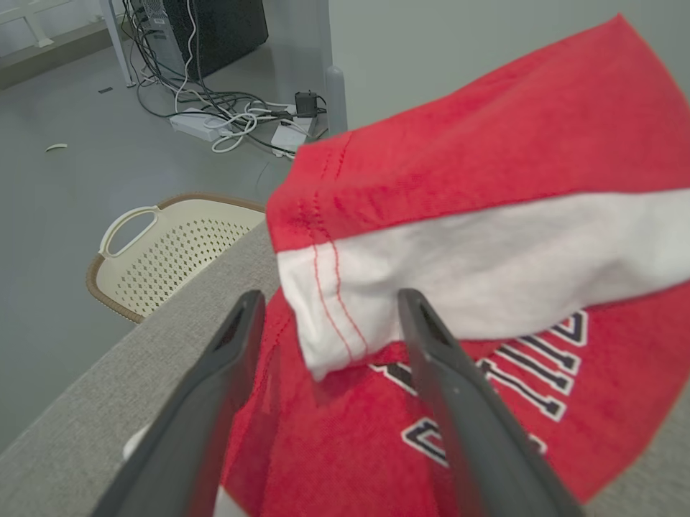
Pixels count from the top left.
What is the distance between the red garment at (492, 180) and point (76, 248), measured point to point, in millimeters? 911
Camera distance of point (72, 19), in millimeters? 1492
i need the depth for the red garment at (492, 180)
Answer in millimeters. 88
